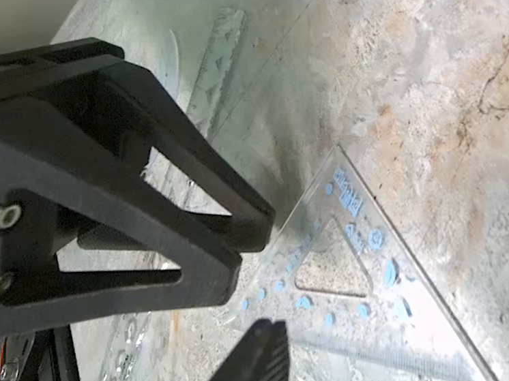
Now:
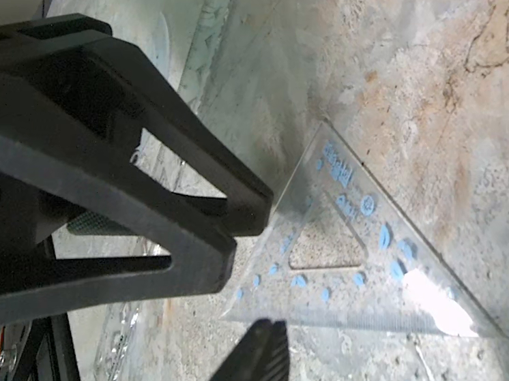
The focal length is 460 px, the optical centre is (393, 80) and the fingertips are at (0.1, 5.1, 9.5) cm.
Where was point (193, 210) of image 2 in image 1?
[202, 226]
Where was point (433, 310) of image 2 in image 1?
[445, 352]
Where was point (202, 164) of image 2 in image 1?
[210, 184]
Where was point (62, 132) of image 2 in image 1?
[85, 153]
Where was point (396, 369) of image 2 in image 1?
out of view
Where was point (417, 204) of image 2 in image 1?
[430, 242]
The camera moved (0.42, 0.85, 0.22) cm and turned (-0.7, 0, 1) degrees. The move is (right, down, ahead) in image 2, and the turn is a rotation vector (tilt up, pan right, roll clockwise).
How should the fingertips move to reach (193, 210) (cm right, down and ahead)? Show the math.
In image 1: (202, 226)
Lens distortion: small, but non-square pixels can throw off triangulation
Estimated depth ≈ 13.4 cm
Right of the camera ≈ -5.8 cm
Down from the camera ≈ 3.5 cm
Offset = (right, down, depth) - fingertips = (-5.8, 3.5, 13.4) - (0.1, 5.1, 9.5) = (-5.9, -1.6, 3.9) cm
Would closing now pinch that exact spot? no
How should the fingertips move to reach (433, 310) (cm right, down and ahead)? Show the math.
In image 1: (445, 352)
Lens distortion: small, but non-square pixels can throw off triangulation
Estimated depth ≈ 11.7 cm
Right of the camera ≈ 1.0 cm
Down from the camera ≈ 5.5 cm
Offset = (right, down, depth) - fingertips = (1.0, 5.5, 11.7) - (0.1, 5.1, 9.5) = (0.9, 0.4, 2.2) cm
Would closing now pinch that exact spot? no
